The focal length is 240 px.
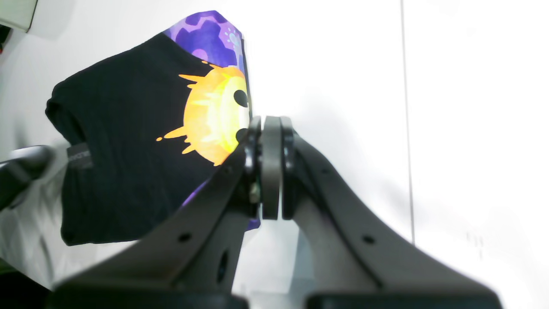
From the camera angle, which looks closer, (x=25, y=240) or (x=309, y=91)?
(x=309, y=91)

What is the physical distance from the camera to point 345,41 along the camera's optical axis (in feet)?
0.634

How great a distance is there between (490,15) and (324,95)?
4.69 inches

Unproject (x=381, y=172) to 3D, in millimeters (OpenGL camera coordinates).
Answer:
(77, -13, -171)

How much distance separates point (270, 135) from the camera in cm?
9.8

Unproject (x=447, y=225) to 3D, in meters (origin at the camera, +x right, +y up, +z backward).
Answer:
(0.113, -0.046, -0.153)

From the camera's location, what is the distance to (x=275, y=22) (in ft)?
0.732

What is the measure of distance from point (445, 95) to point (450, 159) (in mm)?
45

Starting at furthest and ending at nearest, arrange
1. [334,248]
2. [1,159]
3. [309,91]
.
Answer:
[1,159] → [309,91] → [334,248]

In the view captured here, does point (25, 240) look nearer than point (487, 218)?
No

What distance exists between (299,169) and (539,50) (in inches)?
7.08

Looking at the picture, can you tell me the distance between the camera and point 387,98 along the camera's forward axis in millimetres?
174

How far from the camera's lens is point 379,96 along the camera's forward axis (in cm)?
17.7

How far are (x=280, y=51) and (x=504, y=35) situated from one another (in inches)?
6.30

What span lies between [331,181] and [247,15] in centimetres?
22.3

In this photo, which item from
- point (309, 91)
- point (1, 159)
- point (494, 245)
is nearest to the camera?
point (494, 245)

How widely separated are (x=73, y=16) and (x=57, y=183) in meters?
0.270

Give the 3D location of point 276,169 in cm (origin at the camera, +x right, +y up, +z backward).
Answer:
(0.0, -0.6, -9.0)

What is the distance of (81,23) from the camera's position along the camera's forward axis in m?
0.364

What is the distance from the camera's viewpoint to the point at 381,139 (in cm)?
17.3

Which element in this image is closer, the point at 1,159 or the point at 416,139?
the point at 416,139

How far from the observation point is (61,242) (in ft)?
1.070

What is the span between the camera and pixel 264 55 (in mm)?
222
